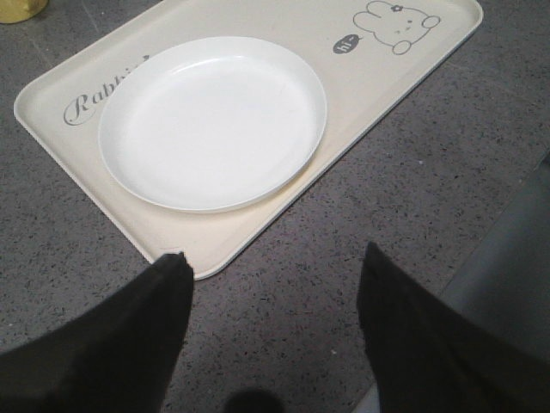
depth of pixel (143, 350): 9 cm
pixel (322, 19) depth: 42 cm
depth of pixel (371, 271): 11 cm
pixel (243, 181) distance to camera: 32 cm
